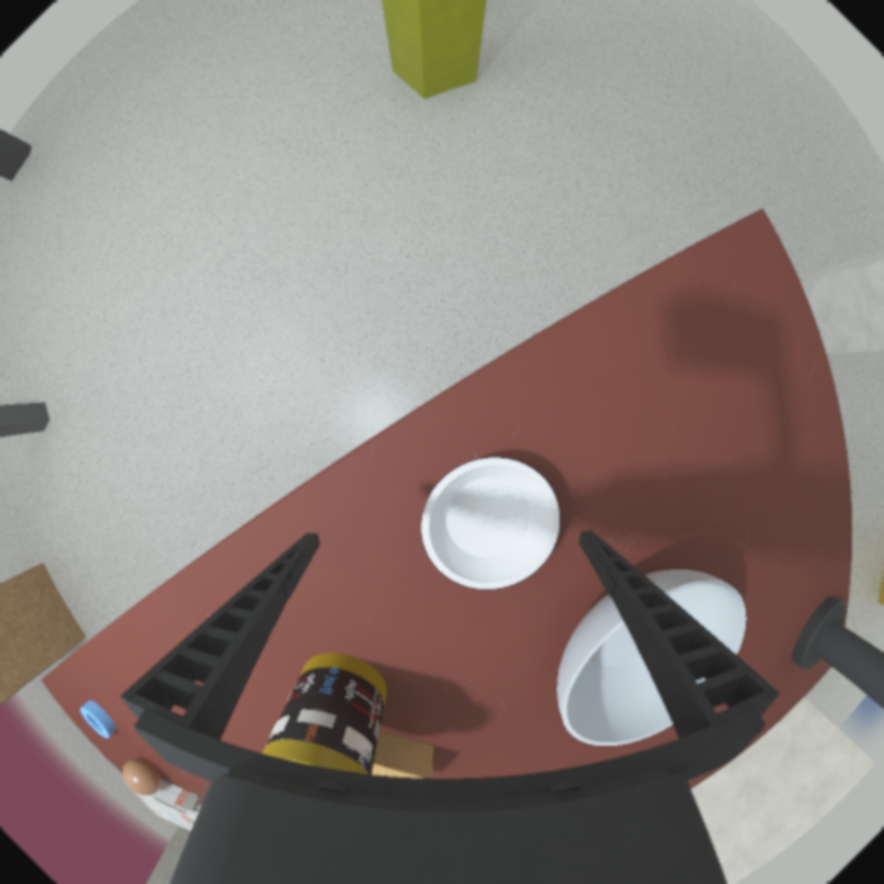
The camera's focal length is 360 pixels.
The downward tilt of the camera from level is 84 degrees.
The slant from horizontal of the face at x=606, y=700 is 57 degrees.
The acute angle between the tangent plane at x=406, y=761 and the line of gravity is 0 degrees.
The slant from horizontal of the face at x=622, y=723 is 78 degrees.
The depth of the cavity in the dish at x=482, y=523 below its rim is 1.4 cm.
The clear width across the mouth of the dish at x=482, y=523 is 6.3 cm.
